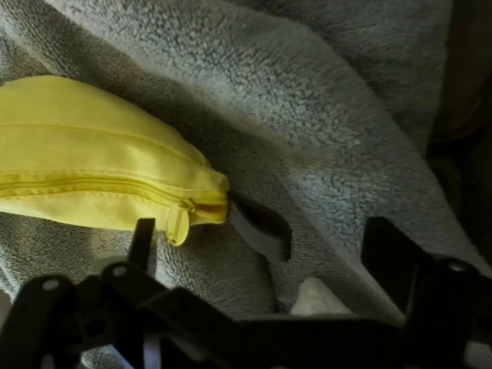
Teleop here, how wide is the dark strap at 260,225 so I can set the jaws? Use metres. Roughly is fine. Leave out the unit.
0.02
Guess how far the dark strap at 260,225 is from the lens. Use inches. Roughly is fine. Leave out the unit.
6
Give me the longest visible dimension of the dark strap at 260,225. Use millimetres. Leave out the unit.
32
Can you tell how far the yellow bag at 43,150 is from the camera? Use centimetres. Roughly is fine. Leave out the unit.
19
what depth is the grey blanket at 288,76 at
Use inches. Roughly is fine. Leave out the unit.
6
